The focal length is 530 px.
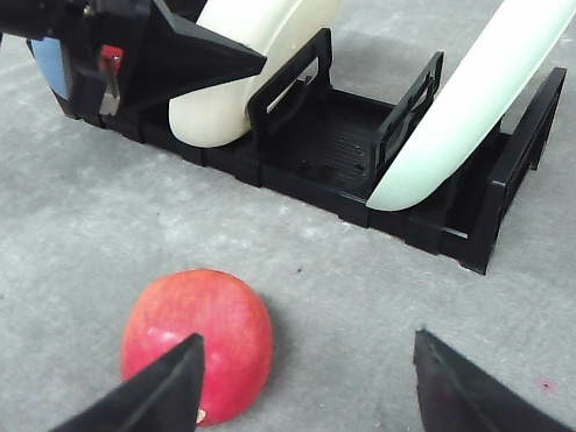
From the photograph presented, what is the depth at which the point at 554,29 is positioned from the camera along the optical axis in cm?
22.3

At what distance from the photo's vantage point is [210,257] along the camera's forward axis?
366mm

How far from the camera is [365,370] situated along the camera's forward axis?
0.296 meters

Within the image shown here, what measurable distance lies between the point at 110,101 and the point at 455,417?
249 mm

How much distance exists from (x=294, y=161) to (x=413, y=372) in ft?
0.625

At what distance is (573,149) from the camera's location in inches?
15.31

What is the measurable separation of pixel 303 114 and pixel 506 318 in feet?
0.758

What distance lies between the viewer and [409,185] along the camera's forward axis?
265mm

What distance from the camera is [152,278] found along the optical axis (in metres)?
0.361

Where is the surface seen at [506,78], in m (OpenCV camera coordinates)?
(0.093, -0.059, 0.223)

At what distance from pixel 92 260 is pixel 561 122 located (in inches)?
14.54

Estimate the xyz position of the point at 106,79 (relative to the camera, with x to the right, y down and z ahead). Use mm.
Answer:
(-91, -69, 271)

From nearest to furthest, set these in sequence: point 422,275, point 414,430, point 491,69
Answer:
point 491,69 < point 414,430 < point 422,275

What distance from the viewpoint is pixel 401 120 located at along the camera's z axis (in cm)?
34.4

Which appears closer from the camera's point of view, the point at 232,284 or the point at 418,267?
the point at 232,284

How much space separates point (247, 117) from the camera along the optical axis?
1.208ft

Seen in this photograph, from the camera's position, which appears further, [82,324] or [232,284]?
[82,324]

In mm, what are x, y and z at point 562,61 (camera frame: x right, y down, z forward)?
(243, -137, 463)

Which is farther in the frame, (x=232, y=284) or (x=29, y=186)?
(x=29, y=186)

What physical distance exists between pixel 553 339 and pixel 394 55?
1.029ft

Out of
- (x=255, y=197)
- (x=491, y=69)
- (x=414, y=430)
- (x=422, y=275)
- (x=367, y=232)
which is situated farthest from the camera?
(x=255, y=197)

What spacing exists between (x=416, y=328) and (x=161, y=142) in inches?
10.30

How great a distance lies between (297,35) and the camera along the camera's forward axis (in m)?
0.363
